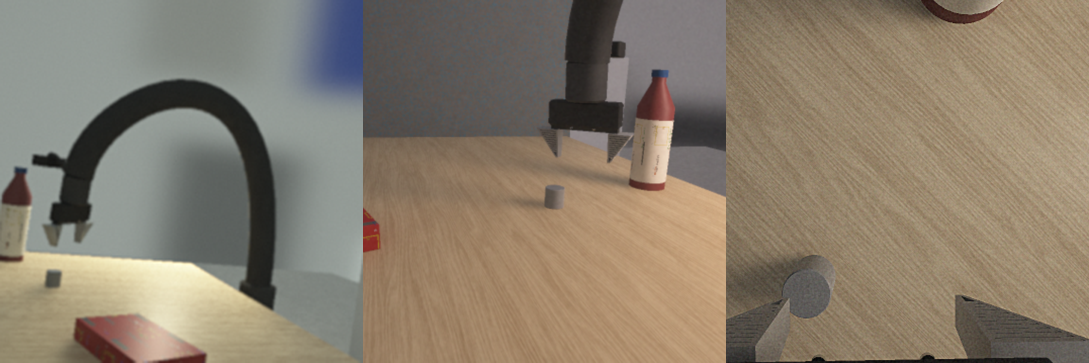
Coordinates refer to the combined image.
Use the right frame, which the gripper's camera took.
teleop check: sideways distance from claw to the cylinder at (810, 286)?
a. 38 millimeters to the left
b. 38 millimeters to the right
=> a.
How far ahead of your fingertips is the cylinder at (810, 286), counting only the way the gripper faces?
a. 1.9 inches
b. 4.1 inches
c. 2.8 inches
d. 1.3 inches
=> a.
